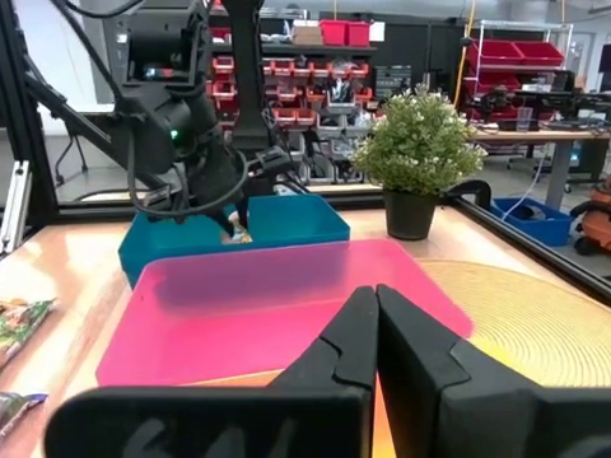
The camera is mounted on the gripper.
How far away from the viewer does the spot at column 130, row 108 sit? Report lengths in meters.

Around 0.377 m

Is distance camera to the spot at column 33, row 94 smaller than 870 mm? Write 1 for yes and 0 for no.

1

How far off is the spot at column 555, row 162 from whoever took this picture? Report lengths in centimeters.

Around 283.7 cm

